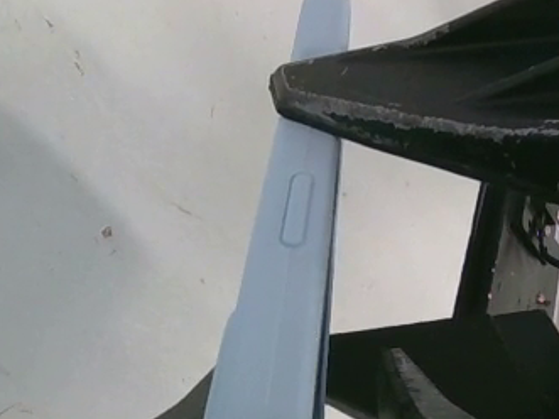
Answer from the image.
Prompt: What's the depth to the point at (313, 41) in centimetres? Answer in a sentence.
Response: The distance between the lens and the point at (313, 41) is 14.0 cm.

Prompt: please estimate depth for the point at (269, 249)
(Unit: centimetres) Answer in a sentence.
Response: Measured from the camera, the point at (269, 249) is 10.1 cm away.

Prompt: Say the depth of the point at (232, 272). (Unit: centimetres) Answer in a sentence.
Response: Seen from the camera, the point at (232, 272) lies at a depth of 28.0 cm.

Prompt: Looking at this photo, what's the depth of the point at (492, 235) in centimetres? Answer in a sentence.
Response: The camera is separated from the point at (492, 235) by 48.6 cm.

